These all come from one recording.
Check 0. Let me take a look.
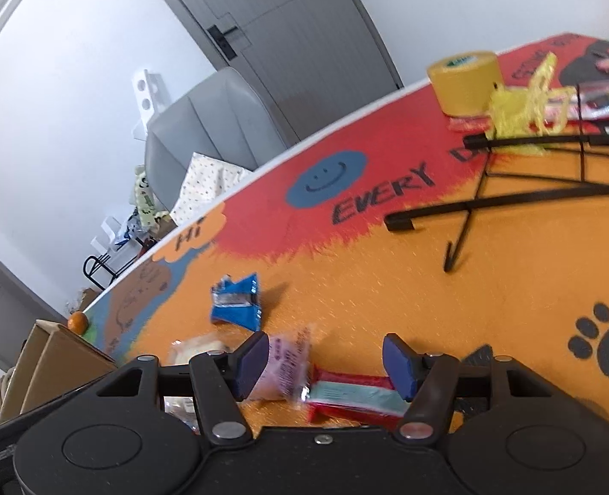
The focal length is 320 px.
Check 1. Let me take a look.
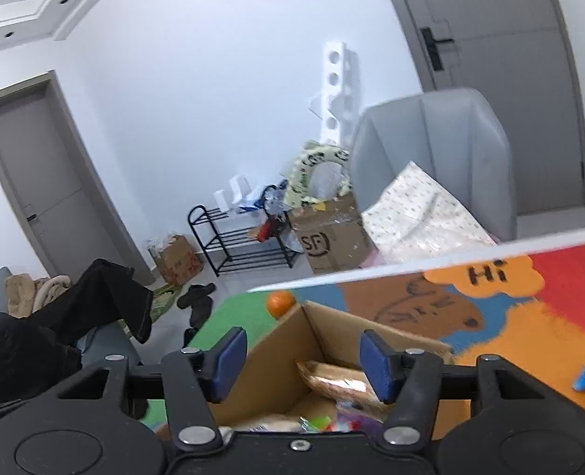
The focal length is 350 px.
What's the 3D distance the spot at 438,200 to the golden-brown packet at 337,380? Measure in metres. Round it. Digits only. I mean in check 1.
0.8
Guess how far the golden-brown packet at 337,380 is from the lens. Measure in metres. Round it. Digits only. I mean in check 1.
0.3
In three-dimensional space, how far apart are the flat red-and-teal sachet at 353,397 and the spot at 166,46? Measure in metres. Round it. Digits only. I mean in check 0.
1.9
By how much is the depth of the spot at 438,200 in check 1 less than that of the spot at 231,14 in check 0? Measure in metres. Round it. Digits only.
0.5
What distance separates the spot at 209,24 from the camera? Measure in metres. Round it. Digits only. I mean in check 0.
1.4
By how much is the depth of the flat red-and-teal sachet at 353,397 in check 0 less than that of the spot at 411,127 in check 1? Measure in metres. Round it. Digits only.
0.8
